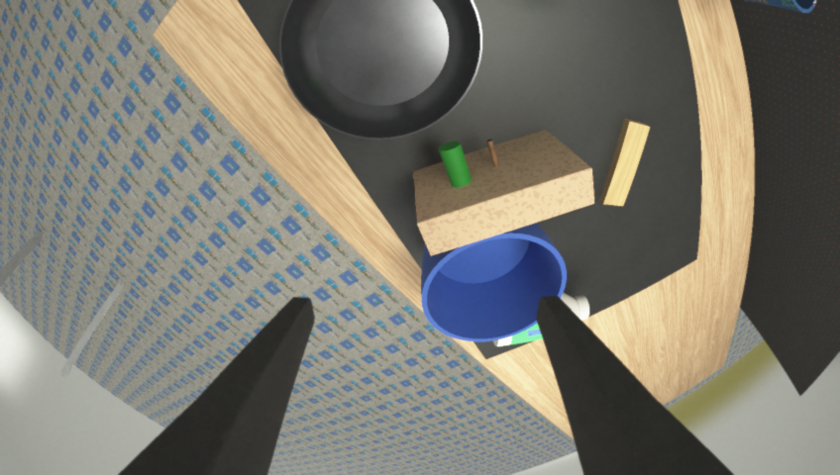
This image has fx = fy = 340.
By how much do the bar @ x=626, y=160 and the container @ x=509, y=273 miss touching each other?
78 mm
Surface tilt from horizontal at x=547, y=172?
90 deg
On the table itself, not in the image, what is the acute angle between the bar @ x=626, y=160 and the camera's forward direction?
8 deg
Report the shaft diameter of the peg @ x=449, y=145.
16 mm
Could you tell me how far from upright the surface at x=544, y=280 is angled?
4 deg
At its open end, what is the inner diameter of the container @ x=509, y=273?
119 mm
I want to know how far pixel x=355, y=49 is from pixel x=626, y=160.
268 mm
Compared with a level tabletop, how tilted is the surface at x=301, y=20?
52 deg
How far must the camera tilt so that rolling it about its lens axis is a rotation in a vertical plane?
55 deg
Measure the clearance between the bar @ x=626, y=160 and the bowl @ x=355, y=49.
163 mm
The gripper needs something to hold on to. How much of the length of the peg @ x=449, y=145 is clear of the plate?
30 mm
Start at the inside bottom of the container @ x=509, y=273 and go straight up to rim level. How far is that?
74 mm
